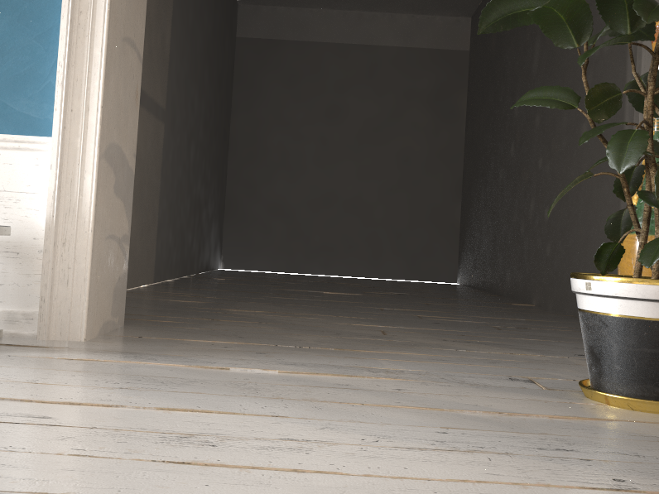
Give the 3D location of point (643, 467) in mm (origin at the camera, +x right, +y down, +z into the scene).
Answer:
(501, 352, 1192)

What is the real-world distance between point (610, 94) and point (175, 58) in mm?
3927

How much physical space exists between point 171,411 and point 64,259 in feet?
3.11

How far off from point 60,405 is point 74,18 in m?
1.26

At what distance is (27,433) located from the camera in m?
1.16

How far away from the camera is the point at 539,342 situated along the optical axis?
287 cm

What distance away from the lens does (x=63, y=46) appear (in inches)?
83.3

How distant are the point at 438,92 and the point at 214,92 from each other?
268 cm

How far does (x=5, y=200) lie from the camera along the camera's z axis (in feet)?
7.12

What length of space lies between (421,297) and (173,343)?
10.7ft

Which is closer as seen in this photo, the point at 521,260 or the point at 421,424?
the point at 421,424

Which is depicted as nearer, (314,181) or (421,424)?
(421,424)

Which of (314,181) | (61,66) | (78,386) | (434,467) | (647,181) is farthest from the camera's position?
(314,181)

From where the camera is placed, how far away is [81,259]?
84.5 inches

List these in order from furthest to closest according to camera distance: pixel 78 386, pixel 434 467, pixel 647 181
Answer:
1. pixel 647 181
2. pixel 78 386
3. pixel 434 467

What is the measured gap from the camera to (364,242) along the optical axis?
323 inches

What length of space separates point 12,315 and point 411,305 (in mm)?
2662

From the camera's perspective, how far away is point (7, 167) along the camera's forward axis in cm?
217

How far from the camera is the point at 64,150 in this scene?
6.99ft

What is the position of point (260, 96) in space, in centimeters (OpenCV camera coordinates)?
(-78, -170, 818)

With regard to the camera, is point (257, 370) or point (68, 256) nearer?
point (257, 370)

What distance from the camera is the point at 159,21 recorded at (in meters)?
4.56

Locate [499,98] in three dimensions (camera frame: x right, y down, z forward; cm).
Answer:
(153, -135, 659)
